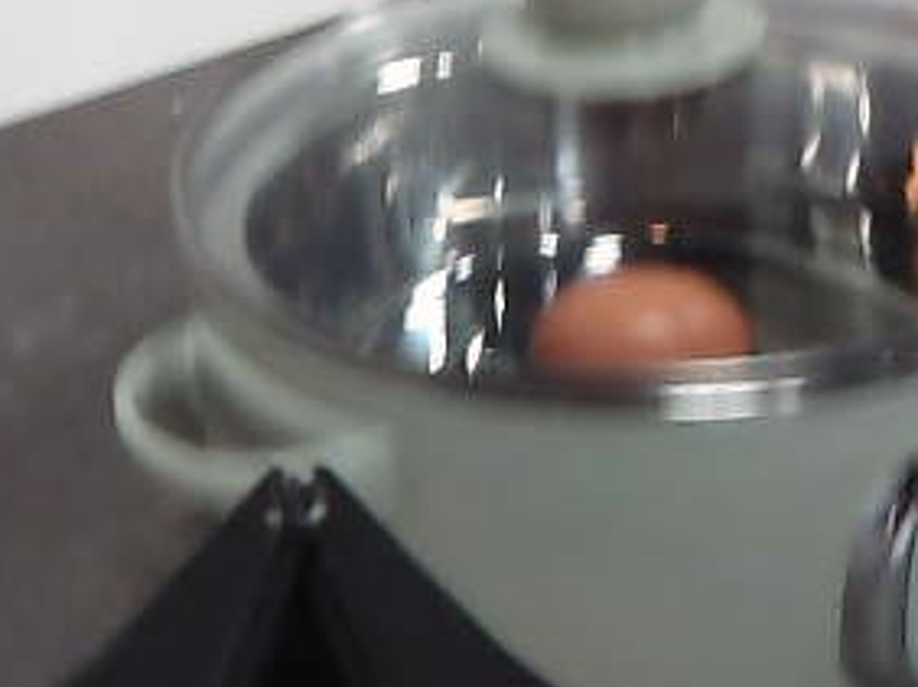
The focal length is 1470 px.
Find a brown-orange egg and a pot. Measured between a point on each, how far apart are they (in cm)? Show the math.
Brown-orange egg: at (639, 320), depth ≈ 39.7 cm
Pot: at (698, 516), depth ≈ 28.6 cm
Difference across the image ≈ 3.4 cm
Depth difference = 39.7 - 28.6 = 11.1 cm
Straight-line distance = sqrt(difference across the image^2 + depth difference^2) = sqrt(3.4^2 + 11.1^2) = 11.6 cm
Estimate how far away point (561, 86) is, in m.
0.354
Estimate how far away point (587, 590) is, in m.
0.299
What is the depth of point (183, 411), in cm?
35.3
